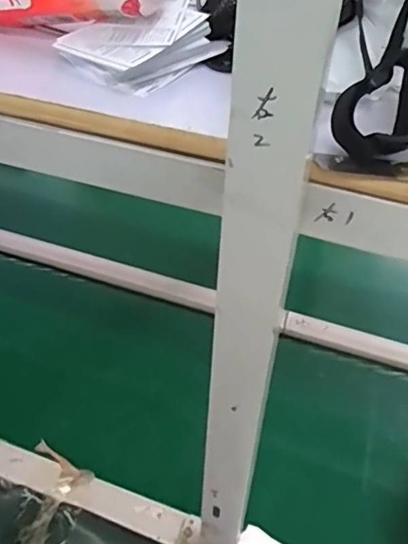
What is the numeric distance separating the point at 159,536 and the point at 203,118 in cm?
52.5

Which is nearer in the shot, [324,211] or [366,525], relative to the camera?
[324,211]

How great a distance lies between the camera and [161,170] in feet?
1.11

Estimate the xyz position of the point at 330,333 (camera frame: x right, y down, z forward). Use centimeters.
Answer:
(20.4, 9.2, 90.0)

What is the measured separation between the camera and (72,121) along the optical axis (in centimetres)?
33.4

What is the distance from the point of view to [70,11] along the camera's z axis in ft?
1.21

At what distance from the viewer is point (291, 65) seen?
0.742 ft

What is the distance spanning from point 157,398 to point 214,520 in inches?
12.18

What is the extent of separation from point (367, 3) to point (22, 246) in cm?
78.8

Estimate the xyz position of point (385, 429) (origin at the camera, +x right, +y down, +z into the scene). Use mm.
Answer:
(263, 220, 836)

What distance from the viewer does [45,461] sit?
74.9 centimetres

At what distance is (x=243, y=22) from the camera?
0.21 meters

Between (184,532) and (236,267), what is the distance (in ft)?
1.59

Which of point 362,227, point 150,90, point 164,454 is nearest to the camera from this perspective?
point 150,90

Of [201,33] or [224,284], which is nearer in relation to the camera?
[224,284]

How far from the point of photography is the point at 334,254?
1014mm

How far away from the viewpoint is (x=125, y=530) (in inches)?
27.18

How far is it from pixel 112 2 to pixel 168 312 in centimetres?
63.3

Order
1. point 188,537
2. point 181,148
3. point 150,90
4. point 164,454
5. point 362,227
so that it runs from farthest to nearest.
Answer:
point 362,227 → point 164,454 → point 188,537 → point 150,90 → point 181,148

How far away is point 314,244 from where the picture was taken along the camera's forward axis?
100.7cm

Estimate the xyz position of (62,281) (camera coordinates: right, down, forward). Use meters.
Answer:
(-0.248, 0.010, 0.960)

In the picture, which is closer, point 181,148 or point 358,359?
point 181,148

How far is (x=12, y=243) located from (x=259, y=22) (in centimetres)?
87.2
